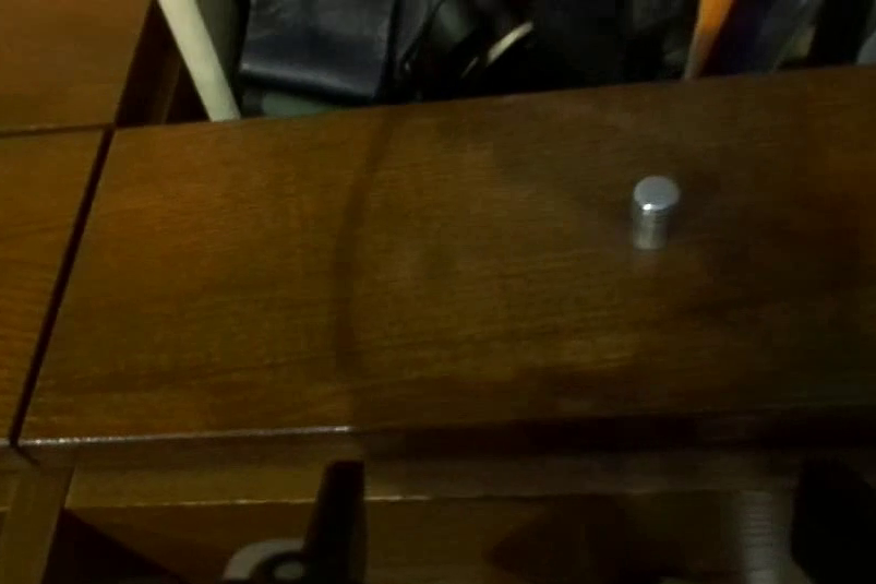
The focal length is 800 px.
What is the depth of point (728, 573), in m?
0.260
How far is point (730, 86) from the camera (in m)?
0.246
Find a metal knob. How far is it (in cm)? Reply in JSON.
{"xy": [658, 192], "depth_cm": 21.1}
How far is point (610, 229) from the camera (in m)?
0.227
